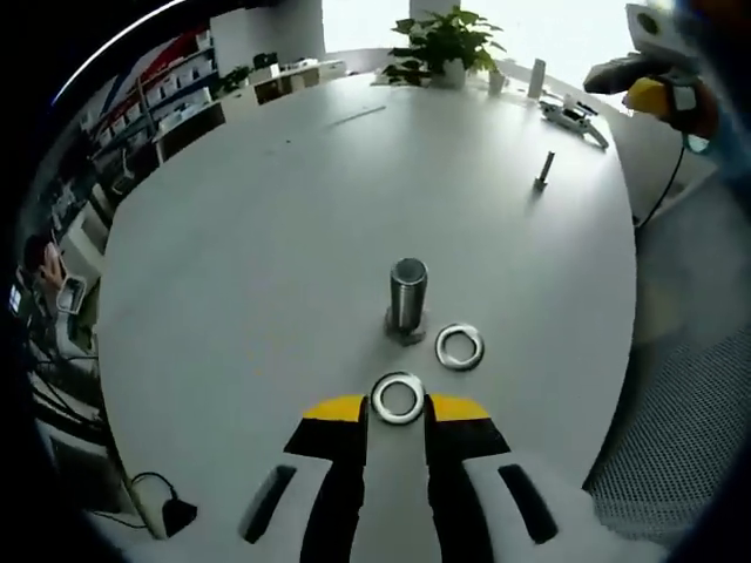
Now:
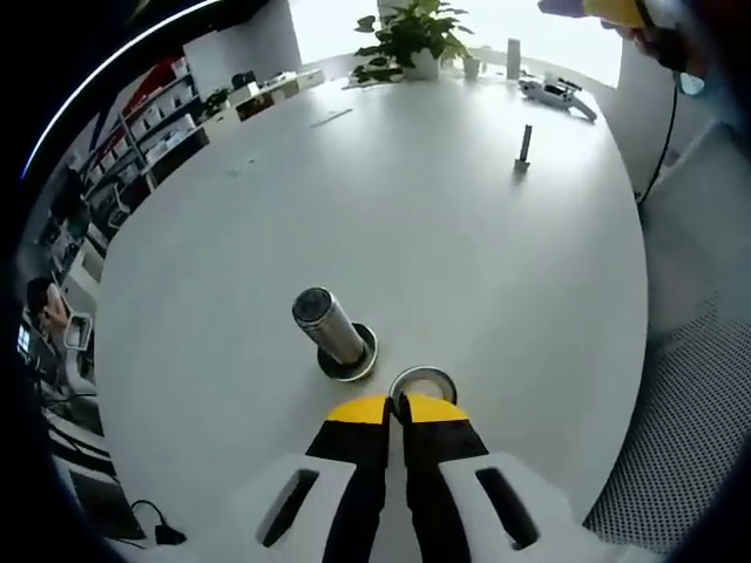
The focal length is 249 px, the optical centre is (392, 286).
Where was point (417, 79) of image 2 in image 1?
[445, 86]
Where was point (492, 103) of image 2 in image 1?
[513, 120]
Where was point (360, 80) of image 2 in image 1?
[391, 79]
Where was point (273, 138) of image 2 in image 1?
[305, 124]
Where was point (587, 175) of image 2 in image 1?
[592, 198]
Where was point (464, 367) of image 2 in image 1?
[487, 339]
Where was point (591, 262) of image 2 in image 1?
[589, 271]
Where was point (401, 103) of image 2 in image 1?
[430, 109]
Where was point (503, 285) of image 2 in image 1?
[518, 279]
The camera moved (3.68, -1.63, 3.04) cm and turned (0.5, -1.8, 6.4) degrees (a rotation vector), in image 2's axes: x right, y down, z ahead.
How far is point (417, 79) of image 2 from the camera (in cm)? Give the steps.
In image 1: (445, 86)
Lens distortion: too large to triangulate
Estimated depth ≈ 63.9 cm
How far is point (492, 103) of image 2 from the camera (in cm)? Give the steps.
In image 1: (513, 120)
Lens distortion: too large to triangulate
Estimated depth ≈ 42.0 cm
